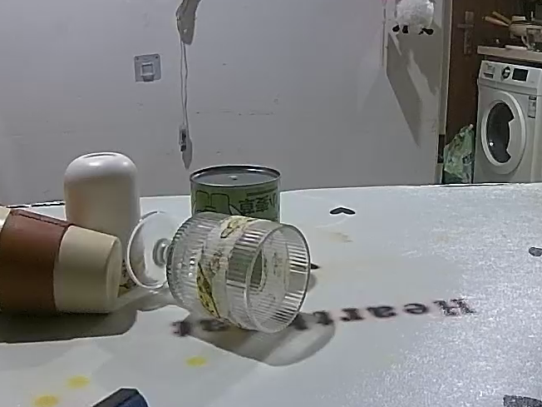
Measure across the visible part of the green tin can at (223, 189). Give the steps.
True span ≈ 7.1 cm
Edge pixels: (189, 186), (280, 195)
Apparent span = √((280 − 189)² + (195 − 186)²) = 91 px
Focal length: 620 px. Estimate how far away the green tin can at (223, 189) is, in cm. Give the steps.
Distance = focal length × true span / apparent span = 620 × 7.1 / 91 = 48.4 cm
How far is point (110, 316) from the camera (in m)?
0.42
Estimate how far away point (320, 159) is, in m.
1.37
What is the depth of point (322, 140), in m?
1.36
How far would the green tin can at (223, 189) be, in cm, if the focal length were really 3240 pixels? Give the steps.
Distance = focal length × true span / apparent span = 3240 × 7.1 / 91 = 252.8 cm
